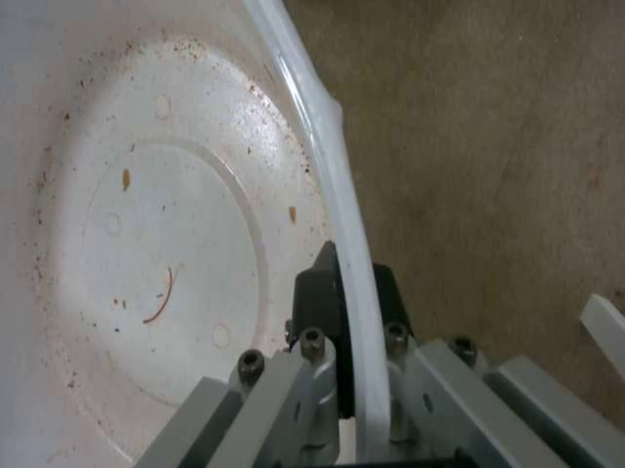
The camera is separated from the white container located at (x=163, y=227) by 18.0 cm.
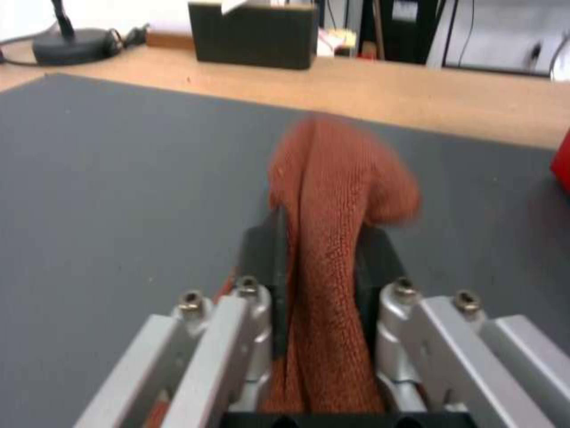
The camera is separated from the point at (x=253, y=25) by 52.6 cm.
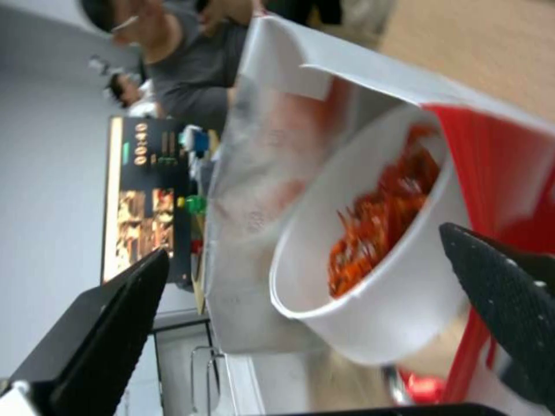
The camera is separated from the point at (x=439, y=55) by 41.3 cm.
